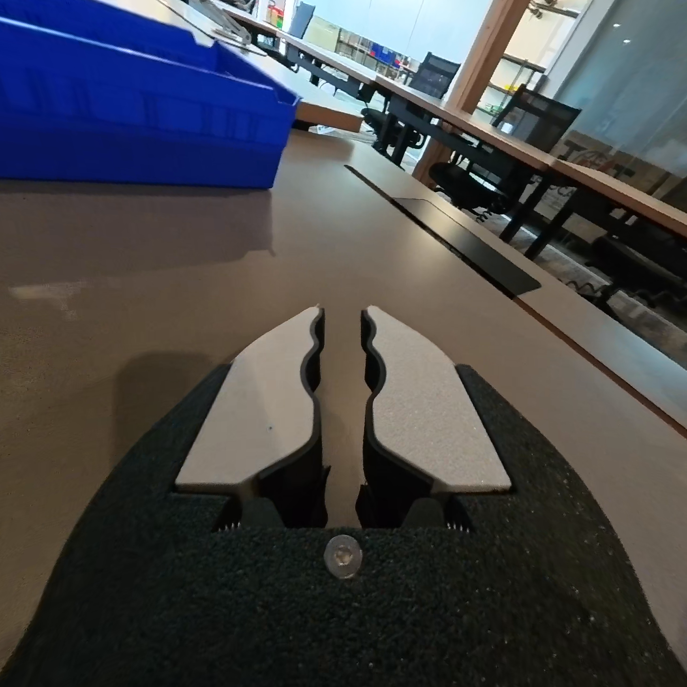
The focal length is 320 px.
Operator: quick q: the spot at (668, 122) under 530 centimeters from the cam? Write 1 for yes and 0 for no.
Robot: 1
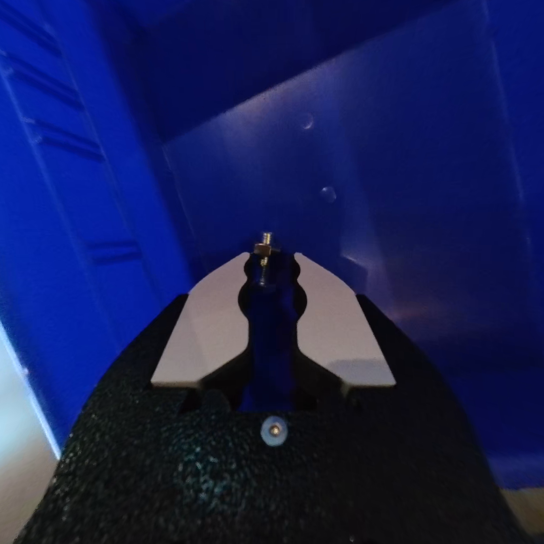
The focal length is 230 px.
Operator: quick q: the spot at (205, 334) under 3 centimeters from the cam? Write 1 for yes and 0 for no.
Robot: 0
